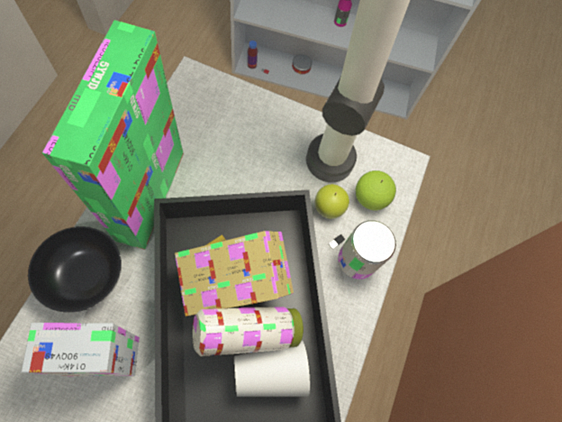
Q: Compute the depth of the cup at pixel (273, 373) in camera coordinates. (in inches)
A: 26 inches
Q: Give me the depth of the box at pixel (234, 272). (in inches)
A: 25 inches
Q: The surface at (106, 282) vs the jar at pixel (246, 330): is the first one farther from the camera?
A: yes
